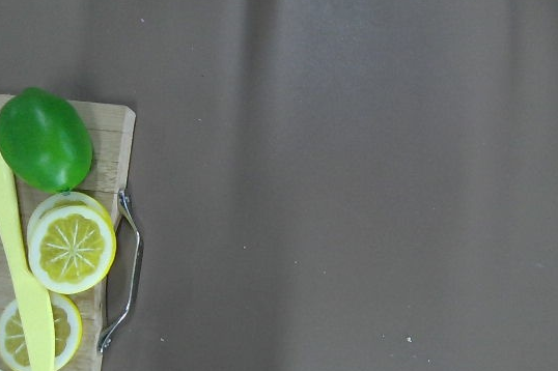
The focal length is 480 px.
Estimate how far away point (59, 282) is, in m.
0.318
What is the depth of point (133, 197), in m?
0.357
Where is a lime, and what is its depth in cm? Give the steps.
Pixel: (44, 139)
Edges: (14, 96), (75, 187)
Size in the image = √((75 − 14)² + (187 − 96)²) = 110 px
Physical size ≈ 6.8 cm
Distance from the camera = focal length × physical size / size in the image = 480 × 6.8 / 110 = 29.7 cm
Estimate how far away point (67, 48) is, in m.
0.370
